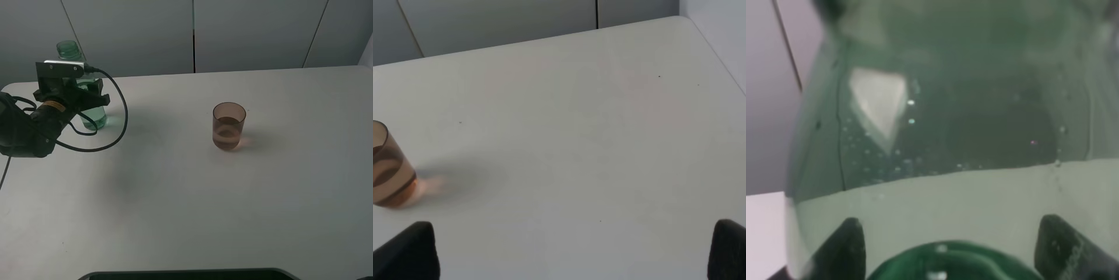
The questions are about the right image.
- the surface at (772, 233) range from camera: 0.249 metres
